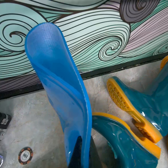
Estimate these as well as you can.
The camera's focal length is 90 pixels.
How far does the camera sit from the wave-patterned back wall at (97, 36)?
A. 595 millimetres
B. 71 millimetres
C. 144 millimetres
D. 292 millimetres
D. 292 millimetres
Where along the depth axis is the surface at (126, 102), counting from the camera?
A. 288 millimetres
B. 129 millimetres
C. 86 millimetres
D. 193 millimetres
A. 288 millimetres
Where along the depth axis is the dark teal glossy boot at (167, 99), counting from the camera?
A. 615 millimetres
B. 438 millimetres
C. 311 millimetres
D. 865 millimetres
C. 311 millimetres
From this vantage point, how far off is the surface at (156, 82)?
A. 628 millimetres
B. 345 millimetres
B. 345 millimetres
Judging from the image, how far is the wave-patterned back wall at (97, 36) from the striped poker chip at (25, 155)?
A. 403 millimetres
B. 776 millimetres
A. 403 millimetres
